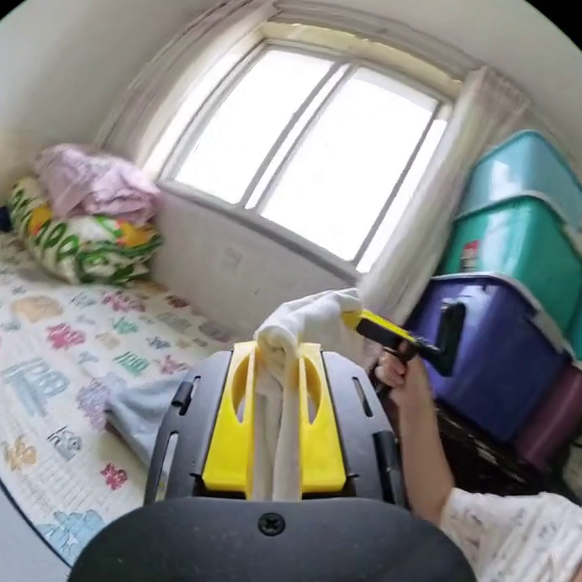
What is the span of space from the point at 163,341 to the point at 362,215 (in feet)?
4.850

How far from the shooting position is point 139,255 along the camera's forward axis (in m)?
1.366

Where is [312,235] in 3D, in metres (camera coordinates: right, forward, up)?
(0.153, 1.685, 0.394)

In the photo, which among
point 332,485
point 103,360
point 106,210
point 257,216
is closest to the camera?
point 332,485

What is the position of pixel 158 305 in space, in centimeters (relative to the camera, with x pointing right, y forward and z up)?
(-78.3, 127.5, -6.2)

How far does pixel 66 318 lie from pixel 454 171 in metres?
1.915

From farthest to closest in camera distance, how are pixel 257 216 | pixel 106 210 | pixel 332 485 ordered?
pixel 257 216, pixel 106 210, pixel 332 485

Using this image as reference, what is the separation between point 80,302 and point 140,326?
0.329 meters

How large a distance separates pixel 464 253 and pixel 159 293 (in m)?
1.734

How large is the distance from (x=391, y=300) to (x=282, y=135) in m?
1.503

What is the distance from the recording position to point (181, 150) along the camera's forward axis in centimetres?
183.2

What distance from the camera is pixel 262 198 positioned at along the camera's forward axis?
1.717 m

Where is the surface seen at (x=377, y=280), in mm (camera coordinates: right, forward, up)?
(418, 1124, 61)

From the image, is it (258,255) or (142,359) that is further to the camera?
(258,255)

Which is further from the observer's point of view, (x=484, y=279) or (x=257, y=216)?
(x=257, y=216)

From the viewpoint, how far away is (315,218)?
168.7 cm

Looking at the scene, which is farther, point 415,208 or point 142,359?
point 415,208

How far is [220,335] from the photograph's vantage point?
4.391ft

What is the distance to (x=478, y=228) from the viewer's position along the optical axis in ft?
2.719

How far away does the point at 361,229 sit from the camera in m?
1.632

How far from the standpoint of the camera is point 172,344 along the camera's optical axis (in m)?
0.975

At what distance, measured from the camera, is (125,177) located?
113.2 centimetres

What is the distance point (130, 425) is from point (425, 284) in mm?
1238
